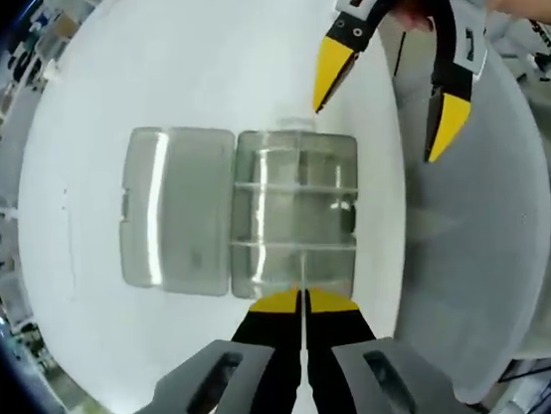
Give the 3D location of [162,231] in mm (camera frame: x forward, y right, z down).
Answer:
(194, -116, 25)

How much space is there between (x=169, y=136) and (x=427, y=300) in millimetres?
363

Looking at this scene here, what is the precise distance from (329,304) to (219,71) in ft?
1.02

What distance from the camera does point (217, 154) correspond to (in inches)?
8.18

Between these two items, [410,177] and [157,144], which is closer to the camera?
[157,144]

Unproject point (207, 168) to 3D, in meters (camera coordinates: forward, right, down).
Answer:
(0.206, -0.070, -0.038)

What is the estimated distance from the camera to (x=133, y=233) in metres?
0.18

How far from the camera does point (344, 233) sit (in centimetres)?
22.9

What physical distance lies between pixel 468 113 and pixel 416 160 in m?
0.17

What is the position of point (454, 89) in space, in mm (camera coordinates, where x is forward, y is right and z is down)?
(80, 109, -73)

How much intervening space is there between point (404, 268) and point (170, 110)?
39.9 cm

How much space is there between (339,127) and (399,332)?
0.960 feet

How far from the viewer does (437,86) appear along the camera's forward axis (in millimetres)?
89

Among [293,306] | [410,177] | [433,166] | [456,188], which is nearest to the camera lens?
[293,306]

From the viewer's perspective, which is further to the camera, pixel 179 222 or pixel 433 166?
pixel 433 166

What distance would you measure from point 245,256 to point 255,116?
0.17 m

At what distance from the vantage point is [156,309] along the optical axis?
9.58 inches

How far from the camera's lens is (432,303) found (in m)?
0.19

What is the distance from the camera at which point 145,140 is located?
187 mm

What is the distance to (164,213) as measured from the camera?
0.20 metres

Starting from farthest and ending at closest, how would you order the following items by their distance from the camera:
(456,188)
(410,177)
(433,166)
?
1. (410,177)
2. (433,166)
3. (456,188)

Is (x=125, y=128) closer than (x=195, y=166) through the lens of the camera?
No

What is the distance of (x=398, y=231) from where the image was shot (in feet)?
0.74
